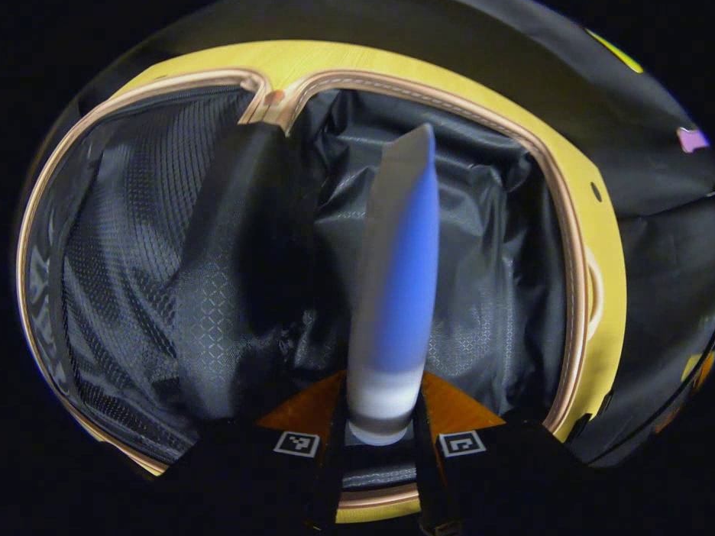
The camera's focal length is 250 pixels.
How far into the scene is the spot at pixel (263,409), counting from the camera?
8.8 centimetres
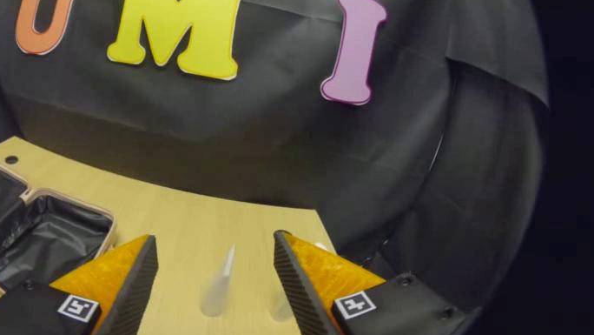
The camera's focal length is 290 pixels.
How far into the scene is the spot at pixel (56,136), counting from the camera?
65.9 centimetres
